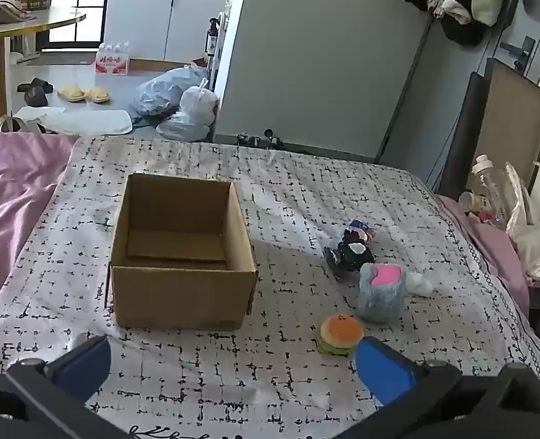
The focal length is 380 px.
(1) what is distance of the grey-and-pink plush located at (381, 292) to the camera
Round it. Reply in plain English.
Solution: Roughly 0.48 m from the viewpoint.
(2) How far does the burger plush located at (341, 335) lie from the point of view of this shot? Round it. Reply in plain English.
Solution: 0.45 m or so.
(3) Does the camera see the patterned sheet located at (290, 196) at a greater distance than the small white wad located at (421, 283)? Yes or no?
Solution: Yes.
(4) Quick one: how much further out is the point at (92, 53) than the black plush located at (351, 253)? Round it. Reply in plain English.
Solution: 2.16 m, approximately.
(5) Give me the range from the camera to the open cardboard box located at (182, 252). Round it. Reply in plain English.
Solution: 0.53 m from the camera.
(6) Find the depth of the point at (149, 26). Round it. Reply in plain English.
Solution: The point at (149, 26) sits about 2.41 m away.
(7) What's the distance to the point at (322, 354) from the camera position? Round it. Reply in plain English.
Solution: The depth is 0.45 m.
